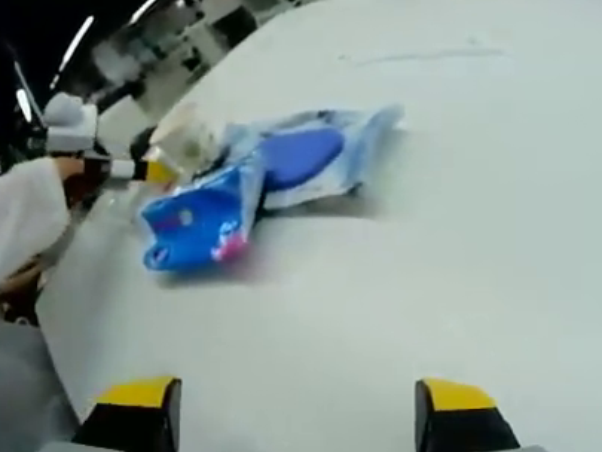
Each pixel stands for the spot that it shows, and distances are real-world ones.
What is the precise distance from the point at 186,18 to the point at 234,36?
1521 millimetres

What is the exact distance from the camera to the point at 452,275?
6.80 inches

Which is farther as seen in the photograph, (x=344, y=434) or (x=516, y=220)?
(x=516, y=220)

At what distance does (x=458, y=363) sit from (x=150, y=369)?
0.24 meters

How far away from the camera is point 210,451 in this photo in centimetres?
16.6

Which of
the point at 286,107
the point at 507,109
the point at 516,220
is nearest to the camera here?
the point at 516,220

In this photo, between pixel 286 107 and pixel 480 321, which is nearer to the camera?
pixel 480 321

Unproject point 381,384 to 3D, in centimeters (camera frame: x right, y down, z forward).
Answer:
(4.5, 8.7, 15.4)

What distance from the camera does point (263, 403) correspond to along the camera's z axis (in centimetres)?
17.6

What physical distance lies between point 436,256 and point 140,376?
26.3cm

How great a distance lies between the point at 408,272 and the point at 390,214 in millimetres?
51

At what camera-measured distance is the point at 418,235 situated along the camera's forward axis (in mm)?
201

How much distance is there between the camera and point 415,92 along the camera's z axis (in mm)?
301

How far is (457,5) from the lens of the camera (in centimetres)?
41.9

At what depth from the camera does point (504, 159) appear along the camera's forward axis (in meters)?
0.20

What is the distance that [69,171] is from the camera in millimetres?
297

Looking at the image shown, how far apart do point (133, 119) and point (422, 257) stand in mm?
2025

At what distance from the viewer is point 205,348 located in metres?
0.22

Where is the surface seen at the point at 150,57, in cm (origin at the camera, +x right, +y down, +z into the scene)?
(-222.2, -255.2, 383.8)

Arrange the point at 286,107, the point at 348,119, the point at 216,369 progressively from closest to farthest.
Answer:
the point at 216,369 → the point at 348,119 → the point at 286,107

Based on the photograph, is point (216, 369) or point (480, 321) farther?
point (216, 369)

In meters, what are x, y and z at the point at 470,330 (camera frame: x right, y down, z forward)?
(0.093, 0.057, 0.148)

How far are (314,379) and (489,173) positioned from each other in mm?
188
